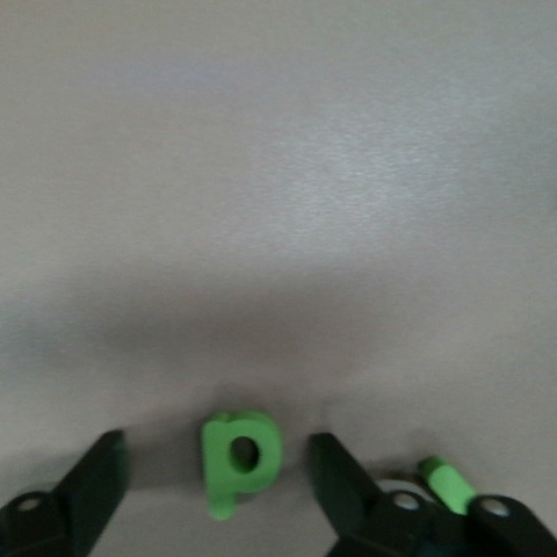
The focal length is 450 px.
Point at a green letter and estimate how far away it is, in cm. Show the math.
Pixel: (231, 475)
Opposite edges: (203, 465), (280, 465)
Size in pixels = 280 − 203 = 77 px
Real size ≈ 2.4 cm
Depth = focal length × real size ÷ size in pixels = 450 × 2.4 ÷ 77 = 14.0 cm
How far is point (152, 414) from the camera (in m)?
0.148
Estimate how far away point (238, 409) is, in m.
0.147
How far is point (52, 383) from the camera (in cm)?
14.8
